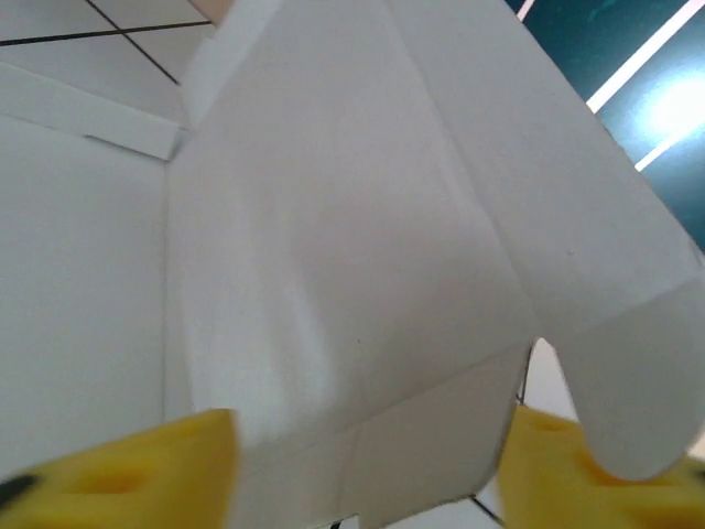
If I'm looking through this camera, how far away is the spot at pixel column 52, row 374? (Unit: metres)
about 0.168 m
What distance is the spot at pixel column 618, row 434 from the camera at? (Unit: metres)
about 0.068 m
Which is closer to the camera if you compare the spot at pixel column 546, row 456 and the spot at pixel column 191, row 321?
the spot at pixel column 546, row 456
